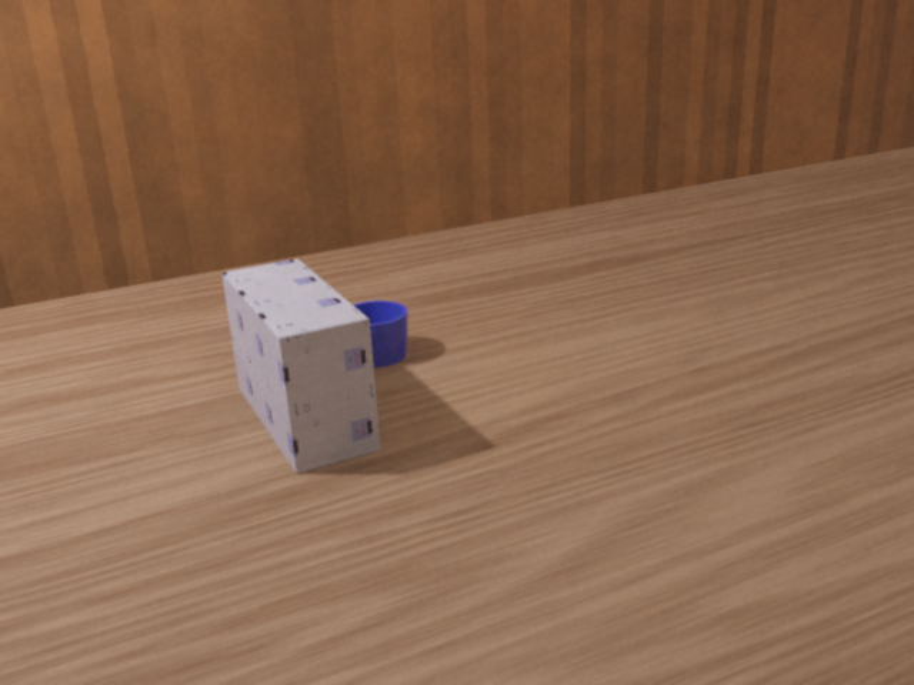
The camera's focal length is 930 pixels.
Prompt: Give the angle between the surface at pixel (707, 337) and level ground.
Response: 0 deg.

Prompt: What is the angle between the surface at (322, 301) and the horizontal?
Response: 0 deg.

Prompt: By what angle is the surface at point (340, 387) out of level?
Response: 90 deg.

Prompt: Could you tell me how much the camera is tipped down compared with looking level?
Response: 23 deg.

